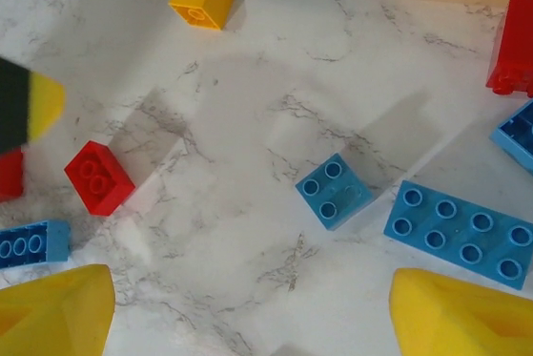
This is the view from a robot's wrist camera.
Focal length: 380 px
Input: On a mirror-reversed display of this view, which side of the long blue lego at column 463, row 232 would the small blue lego at column 333, row 189 show up on, right or left?
Output: Right
Input: Would a left-to-right scan of this photo reach the long blue lego at column 463, row 232 before the small blue lego at column 333, row 189?
Output: No
